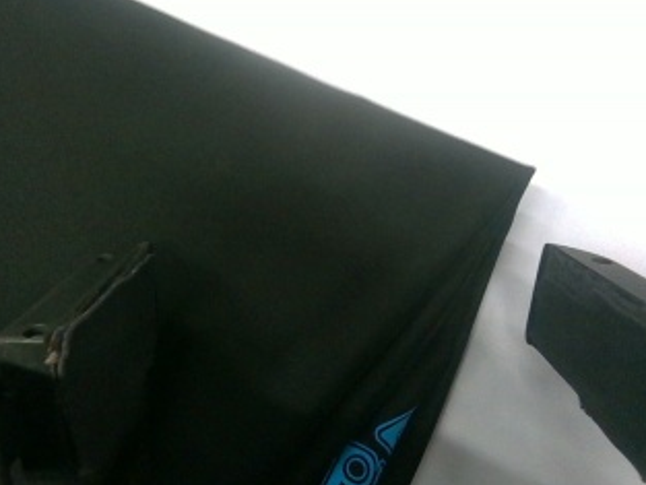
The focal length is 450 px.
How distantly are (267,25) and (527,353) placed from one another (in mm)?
129

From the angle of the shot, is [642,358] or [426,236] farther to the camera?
[426,236]

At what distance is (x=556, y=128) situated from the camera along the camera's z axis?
132 millimetres

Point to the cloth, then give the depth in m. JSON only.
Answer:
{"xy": [221, 149], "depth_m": 0.137}

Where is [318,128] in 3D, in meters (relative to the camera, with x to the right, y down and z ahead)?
(-0.001, -0.035, 0.138)

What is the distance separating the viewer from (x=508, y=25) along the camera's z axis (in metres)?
0.146

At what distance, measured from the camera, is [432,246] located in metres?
0.120

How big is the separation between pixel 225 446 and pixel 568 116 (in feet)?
0.428

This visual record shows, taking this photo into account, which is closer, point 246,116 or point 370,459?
point 370,459

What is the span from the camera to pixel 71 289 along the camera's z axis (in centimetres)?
7.2

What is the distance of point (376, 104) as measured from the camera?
0.139 meters

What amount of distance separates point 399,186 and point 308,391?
0.202 feet

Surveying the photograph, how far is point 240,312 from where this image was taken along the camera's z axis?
11.8 centimetres

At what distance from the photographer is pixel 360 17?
0.151 meters

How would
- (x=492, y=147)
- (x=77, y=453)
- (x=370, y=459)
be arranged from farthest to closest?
(x=492, y=147) > (x=370, y=459) > (x=77, y=453)

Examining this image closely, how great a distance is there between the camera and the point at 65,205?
0.127m

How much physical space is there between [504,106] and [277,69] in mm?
71

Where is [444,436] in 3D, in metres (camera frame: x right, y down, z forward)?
(0.028, 0.045, 0.106)
